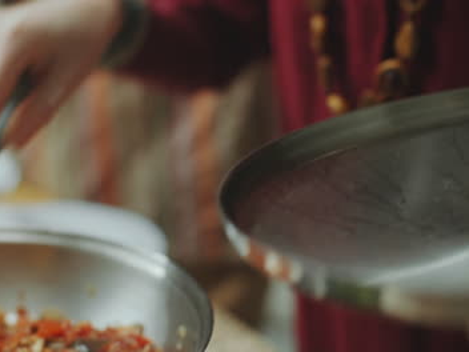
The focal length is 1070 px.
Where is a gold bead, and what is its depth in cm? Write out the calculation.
Pixel: (392, 79)
Edge pixels: (391, 98), (392, 59)
Apparent span = sqrt((392 - 391)^2 + (98 - 59)^2) = 39 px
Physical span: about 2.8 cm
Distance = focal length * physical span / apparent span = 1070 * 2.8 / 39 = 76.8 cm
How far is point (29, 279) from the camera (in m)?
0.788
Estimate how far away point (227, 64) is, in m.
1.055
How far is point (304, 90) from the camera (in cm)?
87.8
